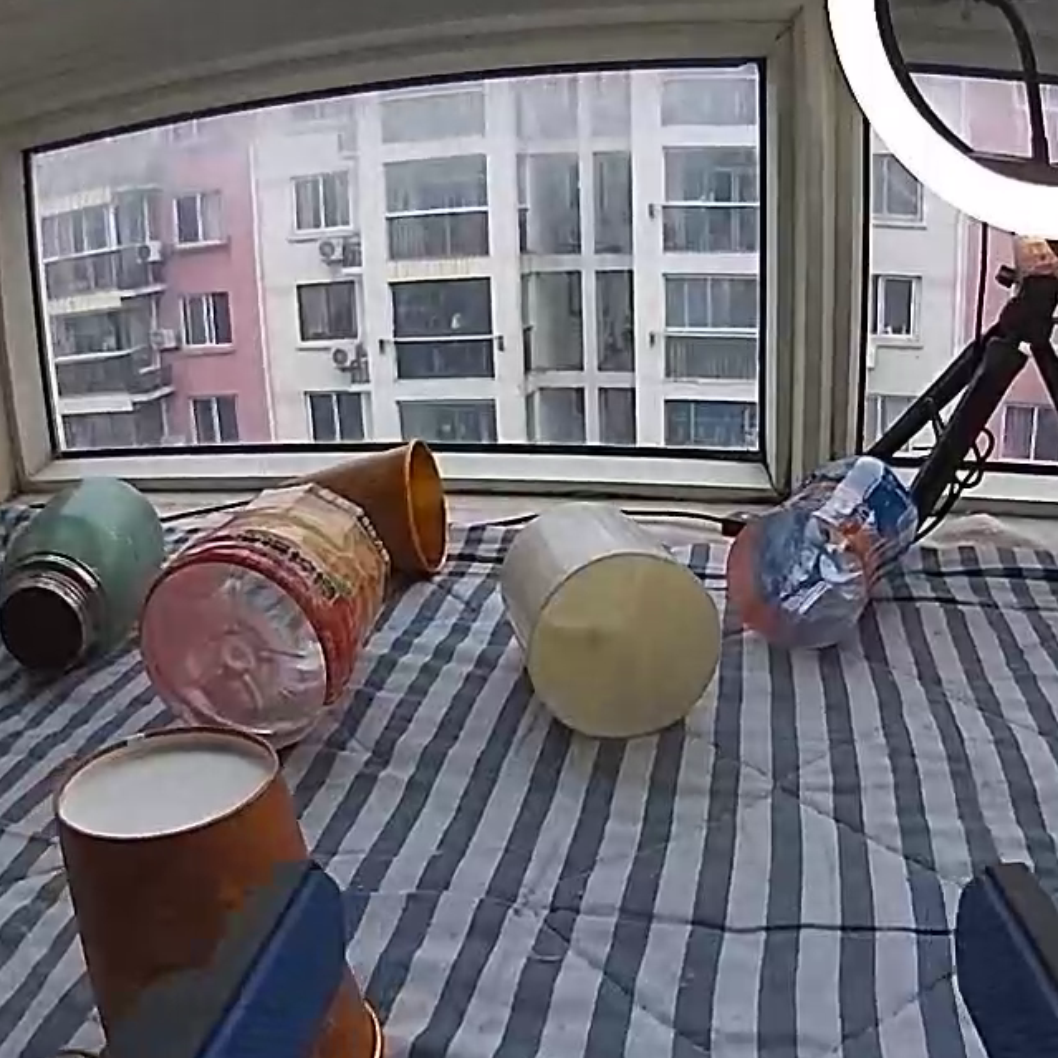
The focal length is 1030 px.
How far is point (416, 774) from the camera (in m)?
0.358
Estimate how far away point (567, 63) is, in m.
0.620
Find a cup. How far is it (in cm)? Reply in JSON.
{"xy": [176, 827], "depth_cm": 17.9}
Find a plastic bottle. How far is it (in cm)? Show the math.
Pixel: (802, 572)
Edges: (763, 511), (875, 582)
Apparent span = √((875 - 763)² + (582 - 511)²) = 133 px
True span ≈ 6.0 cm
Distance from the camera = focal length · true span / apparent span = 1030 · 6.0 / 133 = 46.5 cm
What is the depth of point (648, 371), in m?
0.733
